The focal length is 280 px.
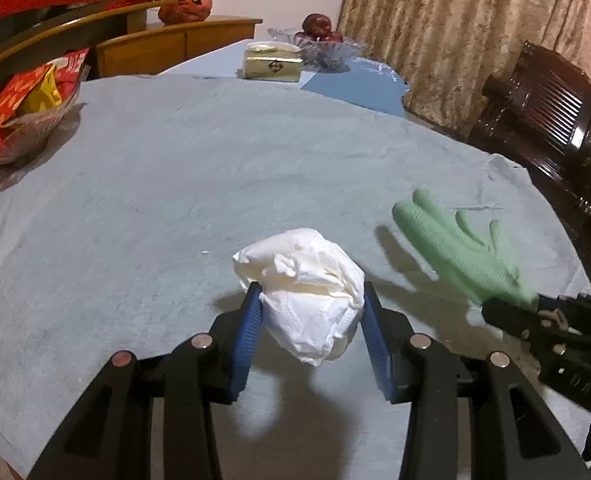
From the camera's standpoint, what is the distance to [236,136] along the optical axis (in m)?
0.325

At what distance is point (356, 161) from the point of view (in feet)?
1.042

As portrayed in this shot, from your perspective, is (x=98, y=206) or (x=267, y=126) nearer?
(x=98, y=206)

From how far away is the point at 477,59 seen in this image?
136.3cm

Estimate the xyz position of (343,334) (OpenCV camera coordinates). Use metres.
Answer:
(0.019, 0.037, 0.104)

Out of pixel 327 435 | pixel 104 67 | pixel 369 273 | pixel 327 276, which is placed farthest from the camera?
pixel 104 67

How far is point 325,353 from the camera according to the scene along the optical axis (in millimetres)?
102

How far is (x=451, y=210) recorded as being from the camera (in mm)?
278

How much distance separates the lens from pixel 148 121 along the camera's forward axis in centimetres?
33.9

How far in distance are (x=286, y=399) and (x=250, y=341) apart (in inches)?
3.08

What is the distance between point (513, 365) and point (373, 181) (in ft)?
0.852

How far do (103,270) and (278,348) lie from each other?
0.486 ft

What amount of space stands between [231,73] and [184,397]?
2.031 feet

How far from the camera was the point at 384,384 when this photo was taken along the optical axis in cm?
7.1

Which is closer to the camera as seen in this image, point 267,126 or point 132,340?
point 132,340

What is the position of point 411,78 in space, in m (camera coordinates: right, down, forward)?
(0.923, -1.287, 1.804)

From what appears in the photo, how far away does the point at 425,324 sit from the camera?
0.183 meters

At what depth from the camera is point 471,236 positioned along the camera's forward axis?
17.6 cm

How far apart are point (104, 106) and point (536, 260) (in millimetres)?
714

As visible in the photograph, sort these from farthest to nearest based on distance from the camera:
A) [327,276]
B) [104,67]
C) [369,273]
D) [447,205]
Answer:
[104,67]
[447,205]
[369,273]
[327,276]

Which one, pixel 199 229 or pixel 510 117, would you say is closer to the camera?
pixel 199 229

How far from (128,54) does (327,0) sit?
1803 mm

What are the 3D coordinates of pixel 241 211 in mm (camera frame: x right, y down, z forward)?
(-48, -25, 240)
